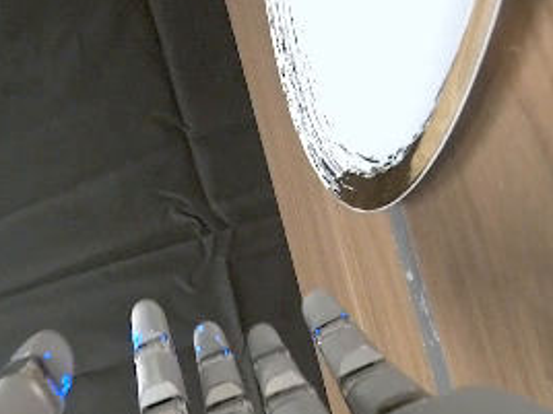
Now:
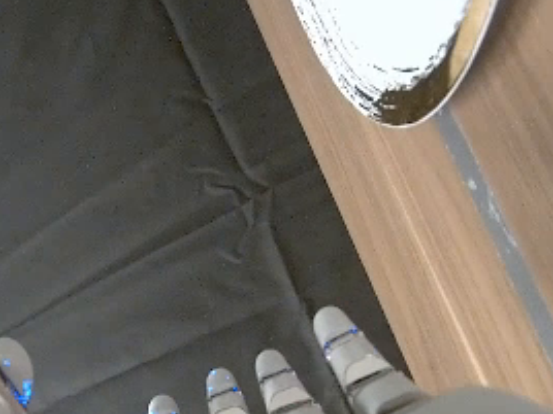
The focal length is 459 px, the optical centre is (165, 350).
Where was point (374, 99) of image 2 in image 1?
[336, 176]
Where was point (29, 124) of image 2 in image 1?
[2, 108]
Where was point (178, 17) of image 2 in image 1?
[168, 40]
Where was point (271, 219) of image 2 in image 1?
[228, 255]
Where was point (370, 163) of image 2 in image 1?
[325, 228]
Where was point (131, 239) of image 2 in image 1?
[89, 247]
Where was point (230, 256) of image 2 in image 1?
[184, 283]
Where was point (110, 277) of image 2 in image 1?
[62, 280]
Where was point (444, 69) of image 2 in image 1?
[400, 170]
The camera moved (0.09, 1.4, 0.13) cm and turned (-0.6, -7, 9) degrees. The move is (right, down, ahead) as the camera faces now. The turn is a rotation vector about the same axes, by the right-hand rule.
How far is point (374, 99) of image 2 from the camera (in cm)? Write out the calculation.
Same point in image 1: (336, 176)
Lens distortion: small, but non-square pixels can throw off triangulation
Estimated depth ≈ 26.3 cm
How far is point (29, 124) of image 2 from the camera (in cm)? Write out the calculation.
Same point in image 1: (2, 108)
Lens distortion: small, but non-square pixels can throw off triangulation
Estimated depth ≈ 59.0 cm
